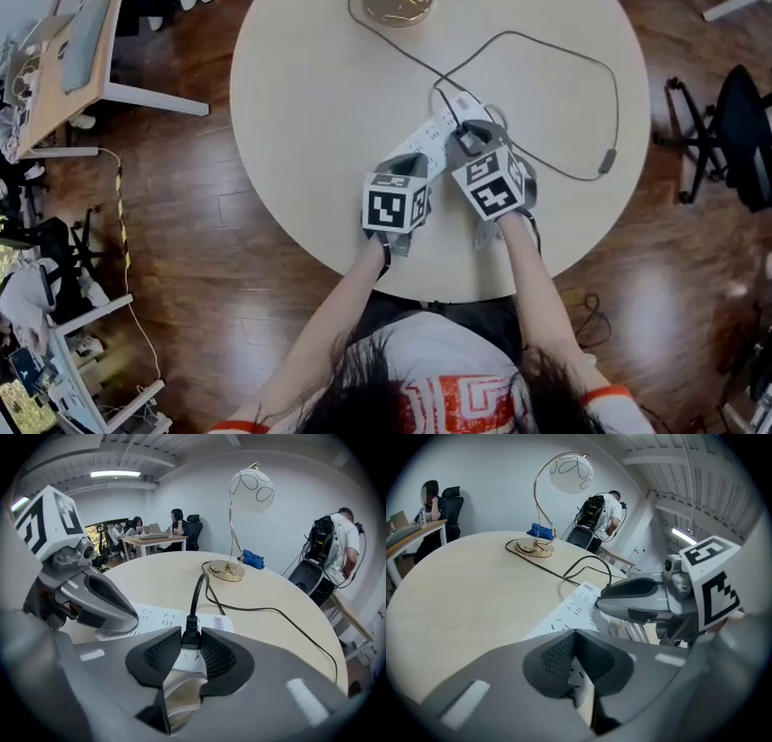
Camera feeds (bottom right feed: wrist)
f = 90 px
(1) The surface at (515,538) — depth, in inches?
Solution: 13.6 inches
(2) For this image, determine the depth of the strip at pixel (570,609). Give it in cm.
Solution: 13.8 centimetres
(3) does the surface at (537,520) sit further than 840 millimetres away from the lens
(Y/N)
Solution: Y
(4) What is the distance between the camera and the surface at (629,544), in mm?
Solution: 2250 millimetres
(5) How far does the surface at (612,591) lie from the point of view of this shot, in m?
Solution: 0.156 metres
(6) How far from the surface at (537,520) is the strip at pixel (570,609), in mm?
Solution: 1632 millimetres
